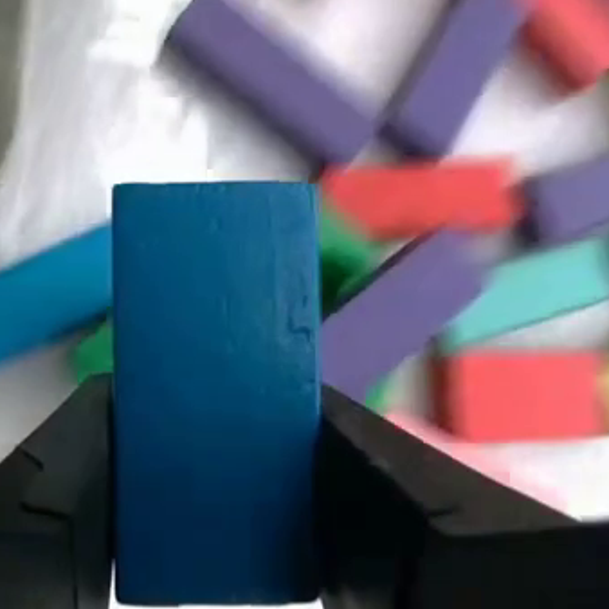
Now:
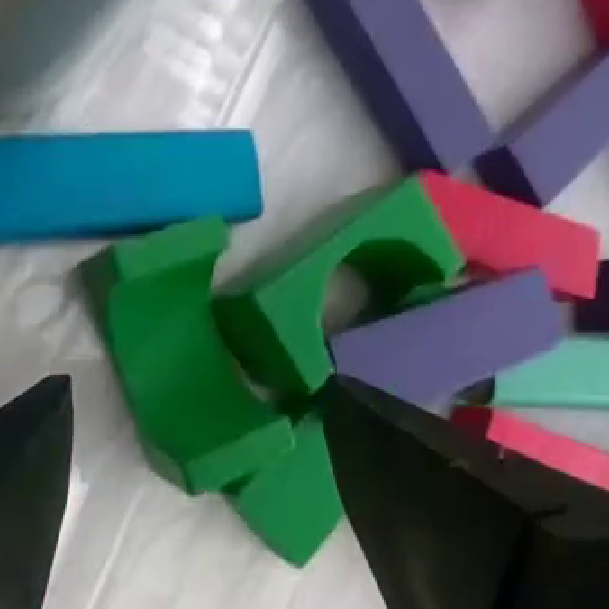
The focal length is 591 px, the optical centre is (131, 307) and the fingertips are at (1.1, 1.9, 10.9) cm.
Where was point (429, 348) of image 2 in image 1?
[370, 334]
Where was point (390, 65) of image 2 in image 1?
[265, 91]
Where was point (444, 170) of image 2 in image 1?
[347, 159]
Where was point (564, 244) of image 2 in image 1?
[476, 185]
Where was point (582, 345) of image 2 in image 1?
[522, 265]
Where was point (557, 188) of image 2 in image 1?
[452, 133]
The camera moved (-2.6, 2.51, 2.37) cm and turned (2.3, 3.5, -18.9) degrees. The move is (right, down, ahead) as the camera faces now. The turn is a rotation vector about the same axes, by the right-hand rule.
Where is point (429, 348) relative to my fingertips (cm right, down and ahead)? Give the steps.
Same point in image 1: (370, 334)
Lens distortion: small
Without the rotation = (370, 334) rotated by (-2.3, -3.5, 18.9) degrees = (306, 426)
Disparity in x = 306 - 429 = -123 px
Pixels from centre = 306 - 131 = 175 px
Depth = (focal length · move right - pixels from centre · move ahead) / disparity = (591 · (-2.6) - 175 · 2.37) / (-123) = (-1536.6 - 414.75) / (-123) = -1951.35 / (-123) = 15.9 cm
Right of the camera = (x - centre x) · depth / focal length = (429 - 131) · 15.9 / 591 = 8.0 cm
Down from the camera = (y - centre y) · depth / focal length = (348 - 307) · 15.9 / 591 = 1.1 cm
From the fingertips = (right, down, depth) - fingertips = (8.0, 1.1, 15.9) - (1.1, 1.9, 10.9) = (6.9, -0.8, 5.0) cm
Between the fingers? no
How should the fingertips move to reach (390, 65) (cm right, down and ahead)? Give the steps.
Same point in image 1: (265, 91)
Lens distortion: small
Without the rotation = (265, 91) rotated by (-2.3, -3.5, 18.9) degrees = (284, 168)
Disparity in x = 284 - 390 = -106 px
Pixels from centre = 284 - 131 = 153 px
Depth = (focal length · move right - pixels from centre · move ahead) / disparity = (591 · (-2.6) - 153 · 2.37) / (-106) = (-1536.6 - 362.61) / (-106) = -1899.21 / (-106) = 17.9 cm
Right of the camera = (x - centre x) · depth / focal length = (390 - 131) · 17.9 / 591 = 7.8 cm
Down from the camera = (y - centre y) · depth / focal length = (65 - 307) · 17.9 / 591 = -7.3 cm
From the fingertips = (right, down, depth) - fingertips = (7.8, -7.3, 17.9) - (1.1, 1.9, 10.9) = (6.7, -9.2, 7.0) cm
Between the fingers? no
